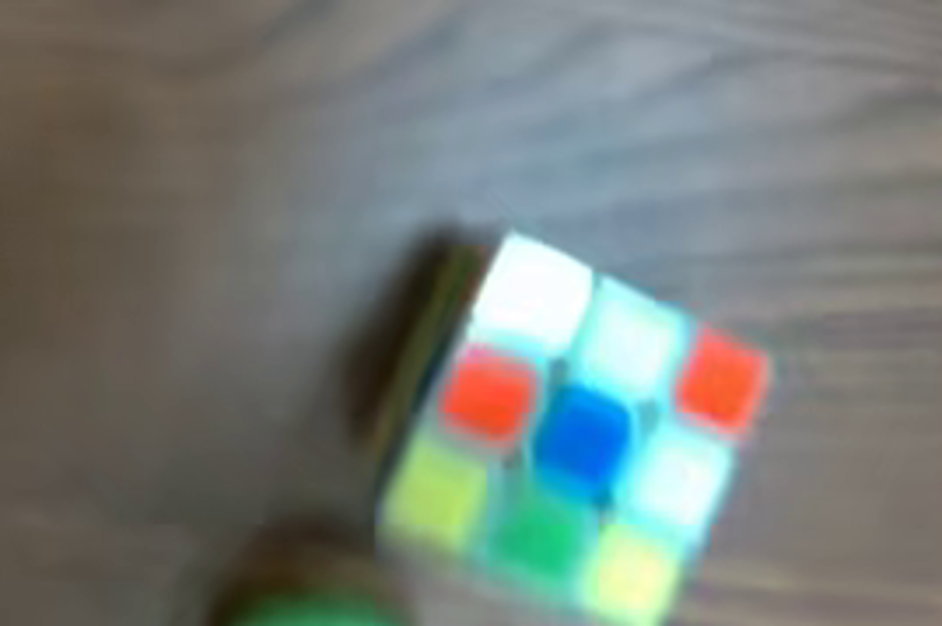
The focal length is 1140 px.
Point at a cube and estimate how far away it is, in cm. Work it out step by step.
Position in the image: (576, 403)
Endpoints: (498, 582), (626, 283)
Span in the image = sqrt((626 - 498)^2 + (582 - 283)^2) = 325 px
True span: about 5.8 cm
Depth = focal length * true span / span in the image = 1140 * 5.8 / 325 = 20.3 cm
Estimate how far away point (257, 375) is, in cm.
24.8
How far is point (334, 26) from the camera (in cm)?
24.8
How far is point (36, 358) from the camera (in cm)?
24.0
